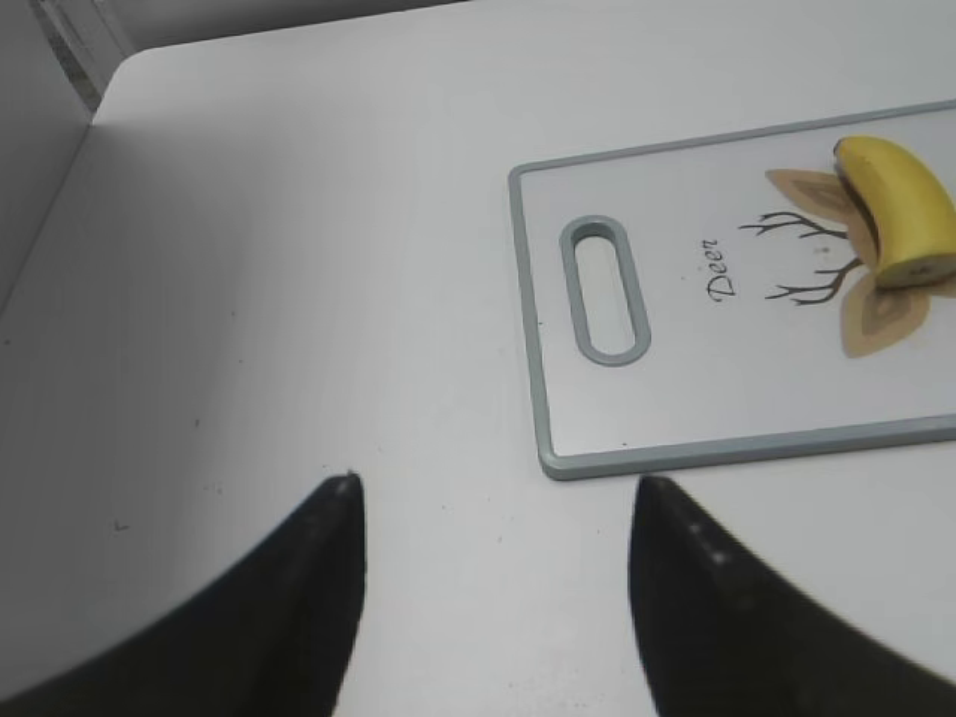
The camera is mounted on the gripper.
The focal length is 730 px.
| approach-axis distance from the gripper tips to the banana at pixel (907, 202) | 11.3 in |
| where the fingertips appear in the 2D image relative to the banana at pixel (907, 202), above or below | below |
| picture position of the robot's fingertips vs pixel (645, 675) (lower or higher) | higher |
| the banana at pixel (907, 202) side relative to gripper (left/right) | right |
